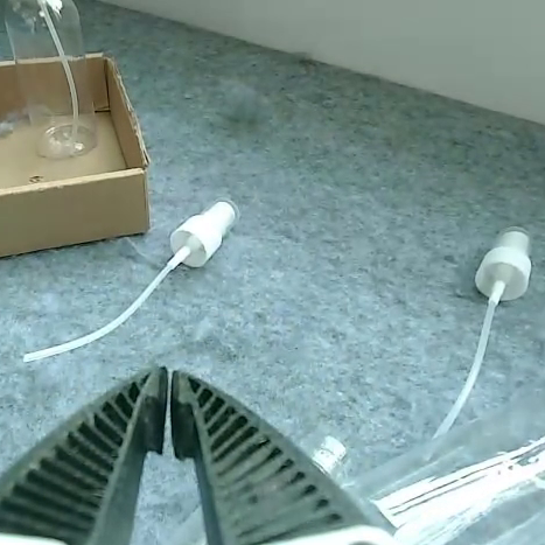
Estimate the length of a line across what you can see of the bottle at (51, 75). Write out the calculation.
Physical size ≈ 4.1 cm
Endpoints: (19, 81), (87, 70)
Size in the image = √((87 − 19)² + (81 − 70)²) = 69 px
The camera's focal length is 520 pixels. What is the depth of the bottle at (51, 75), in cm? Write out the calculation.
Distance = focal length × physical size / size in the image = 520 × 4.1 / 69 = 30.9 cm
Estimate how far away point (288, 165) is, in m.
0.346
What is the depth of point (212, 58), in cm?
45.6
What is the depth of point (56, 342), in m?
0.242
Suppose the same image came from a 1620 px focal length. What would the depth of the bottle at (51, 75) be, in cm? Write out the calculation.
Distance = focal length × physical size / size in the image = 1620 × 4.1 / 69 = 96.3 cm
